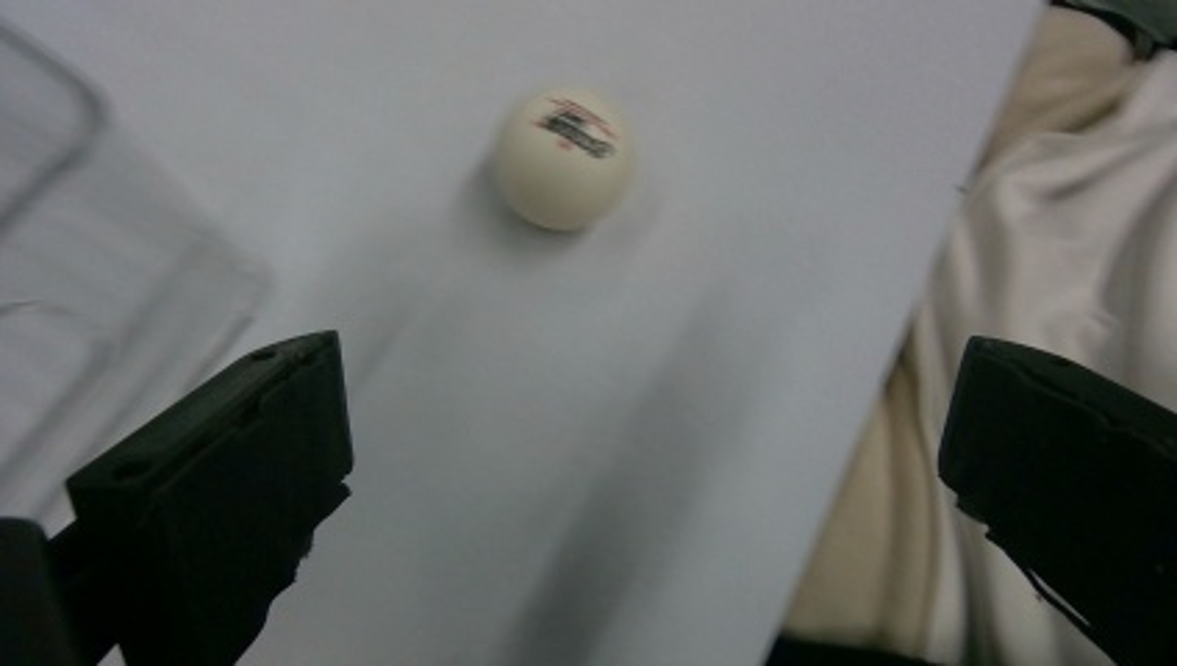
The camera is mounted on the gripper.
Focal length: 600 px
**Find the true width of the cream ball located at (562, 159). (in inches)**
About 1.5 in

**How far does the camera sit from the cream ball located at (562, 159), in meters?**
About 0.156 m

